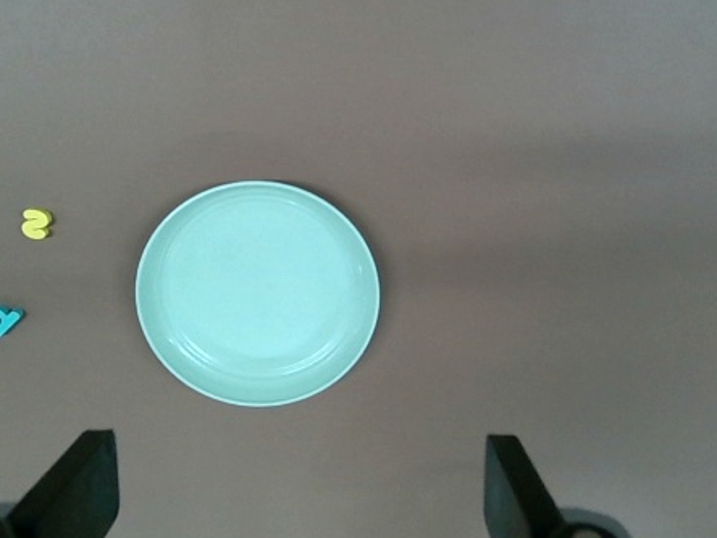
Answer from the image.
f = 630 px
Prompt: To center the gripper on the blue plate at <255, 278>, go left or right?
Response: left

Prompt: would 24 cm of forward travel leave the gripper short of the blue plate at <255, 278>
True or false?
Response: true

